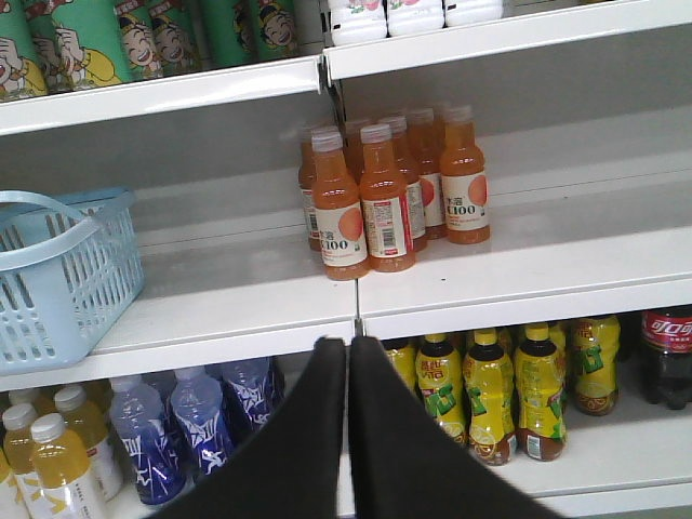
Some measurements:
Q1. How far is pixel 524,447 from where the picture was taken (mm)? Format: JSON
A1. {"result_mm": 763}

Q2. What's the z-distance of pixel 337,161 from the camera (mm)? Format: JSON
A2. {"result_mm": 693}

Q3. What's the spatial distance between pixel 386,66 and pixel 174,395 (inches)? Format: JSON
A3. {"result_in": 21.0}

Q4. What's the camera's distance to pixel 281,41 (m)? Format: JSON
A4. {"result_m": 0.777}

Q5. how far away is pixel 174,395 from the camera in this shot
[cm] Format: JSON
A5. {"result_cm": 76.0}

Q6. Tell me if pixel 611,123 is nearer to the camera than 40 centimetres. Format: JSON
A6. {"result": false}

